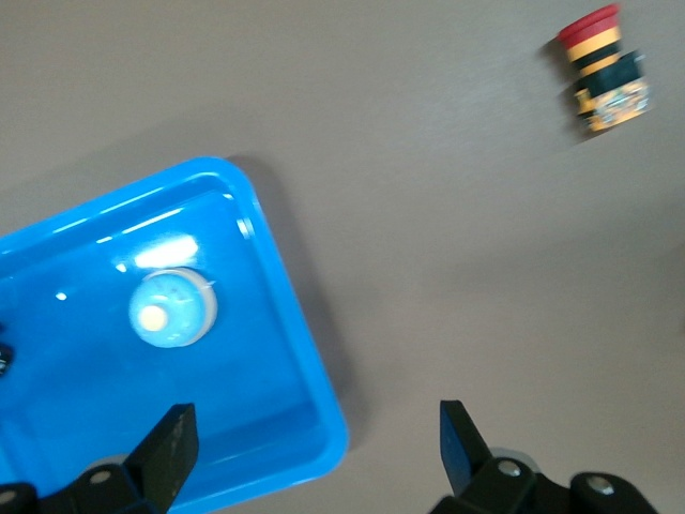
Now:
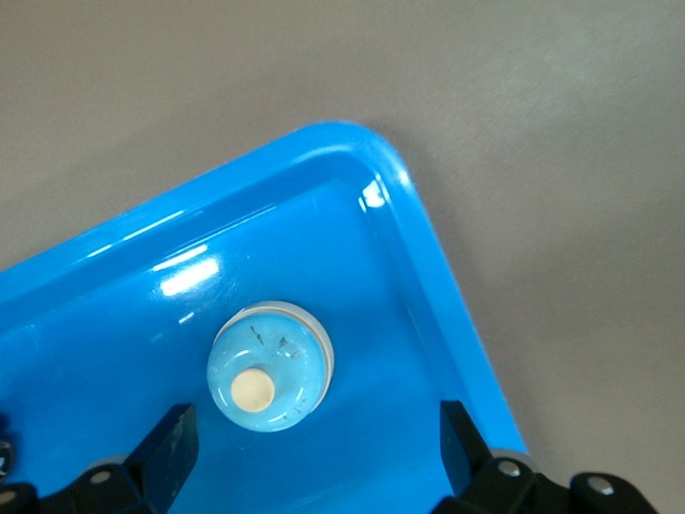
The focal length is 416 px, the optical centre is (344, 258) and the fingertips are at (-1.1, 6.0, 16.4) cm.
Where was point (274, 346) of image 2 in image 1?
[169, 293]
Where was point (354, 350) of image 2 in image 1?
[230, 302]
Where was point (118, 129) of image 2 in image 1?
[79, 147]
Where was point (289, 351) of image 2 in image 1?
[178, 297]
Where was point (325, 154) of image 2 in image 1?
[205, 177]
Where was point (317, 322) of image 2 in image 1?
[205, 282]
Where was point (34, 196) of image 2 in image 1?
[22, 188]
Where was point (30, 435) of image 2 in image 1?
[23, 345]
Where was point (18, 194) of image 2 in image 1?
[10, 186]
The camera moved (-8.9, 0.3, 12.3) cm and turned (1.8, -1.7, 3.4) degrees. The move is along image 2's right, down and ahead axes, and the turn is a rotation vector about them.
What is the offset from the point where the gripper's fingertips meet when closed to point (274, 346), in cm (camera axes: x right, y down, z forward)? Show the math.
Match in image 1: (169, 293)
Lens distortion: small
Without the rotation = (169, 293) rotated by (-1.8, 1.7, -3.4) degrees = (185, 316)
Disparity in x = 185 - 274 = -89 px
Pixels from centre = 185 - 344 = -159 px
Depth = (focal length · move right - pixels from centre · move ahead) / disparity = (416 · (-8.9) - (-159) · 12.3) / (-89) = (-3702.4 - (-1955.7)) / (-89) = -1746.7 / (-89) = 19.6 cm
Right of the camera = (x - centre x) · depth / focal length = (274 - 344) · 19.6 / 416 = -3.3 cm
Down from the camera = (y - centre y) · depth / focal length = (346 - 258) · 19.6 / 416 = 4.1 cm
From the fingertips = (right, down, depth) - fingertips = (-3.3, 4.1, 19.6) - (-1.1, 6.0, 16.4) = (-2.2, -1.9, 3.2) cm
Between the fingers? no
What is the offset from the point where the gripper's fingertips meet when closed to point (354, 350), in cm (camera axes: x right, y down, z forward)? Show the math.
Match in image 1: (230, 302)
Lens distortion: small
Without the rotation = (230, 302) rotated by (-1.8, 1.7, -3.4) degrees = (246, 321)
Disparity in x = 246 - 354 = -108 px
Pixels from centre = 246 - 344 = -98 px
Depth = (focal length · move right - pixels from centre · move ahead) / disparity = (416 · (-8.9) - (-98) · 12.3) / (-108) = (-3702.4 - (-1205.4)) / (-108) = -2497 / (-108) = 23.1 cm
Right of the camera = (x - centre x) · depth / focal length = (354 - 344) · 23.1 / 416 = 0.6 cm
Down from the camera = (y - centre y) · depth / focal length = (350 - 258) · 23.1 / 416 = 5.1 cm
From the fingertips = (right, down, depth) - fingertips = (0.6, 5.1, 23.1) - (-1.1, 6.0, 16.4) = (1.7, -0.9, 6.7) cm
Between the fingers? no
